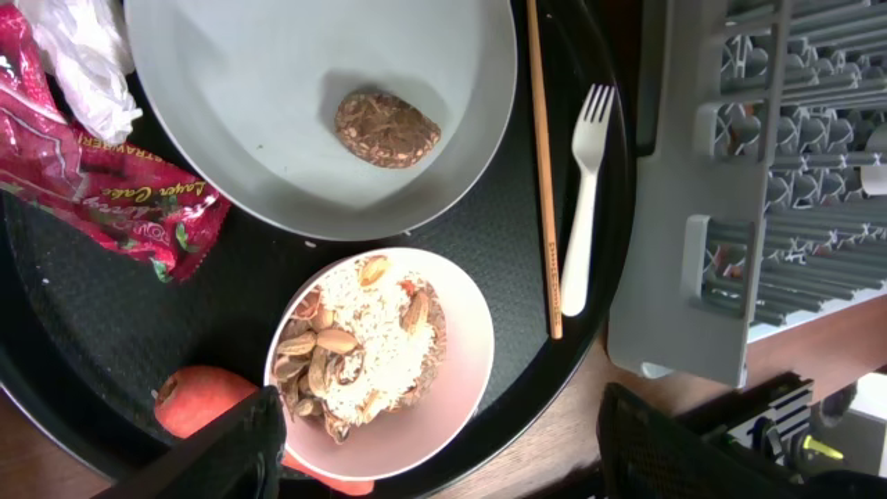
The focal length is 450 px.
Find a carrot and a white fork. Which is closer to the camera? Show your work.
Carrot: at (201, 390), depth ≈ 19.9 cm
White fork: at (589, 133), depth ≈ 30.9 cm
Depths: 19.9 < 30.9
Closer to the camera: carrot
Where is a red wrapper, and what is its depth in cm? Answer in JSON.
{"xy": [143, 207], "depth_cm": 18.9}
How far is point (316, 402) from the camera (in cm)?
23.3
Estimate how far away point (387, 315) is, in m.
0.24
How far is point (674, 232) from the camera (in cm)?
30.8
